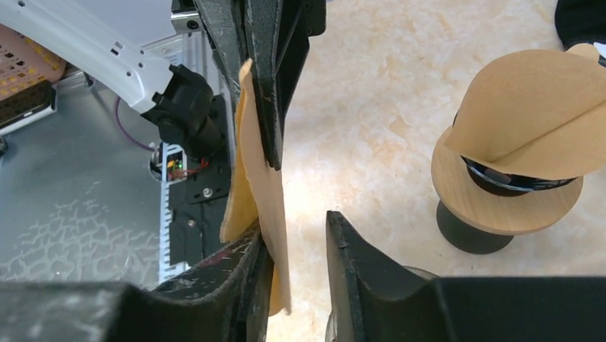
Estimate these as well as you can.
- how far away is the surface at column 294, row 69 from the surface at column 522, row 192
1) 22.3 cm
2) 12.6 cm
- 1
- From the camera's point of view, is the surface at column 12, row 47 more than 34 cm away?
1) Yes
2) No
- 1
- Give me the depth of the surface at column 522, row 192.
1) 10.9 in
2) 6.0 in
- 1
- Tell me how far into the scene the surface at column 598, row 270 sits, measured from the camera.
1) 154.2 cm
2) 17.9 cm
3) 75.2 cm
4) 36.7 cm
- 4
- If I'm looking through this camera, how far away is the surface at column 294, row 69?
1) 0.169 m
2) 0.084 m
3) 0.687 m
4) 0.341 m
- 1
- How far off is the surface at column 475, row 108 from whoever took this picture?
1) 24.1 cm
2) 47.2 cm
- 1
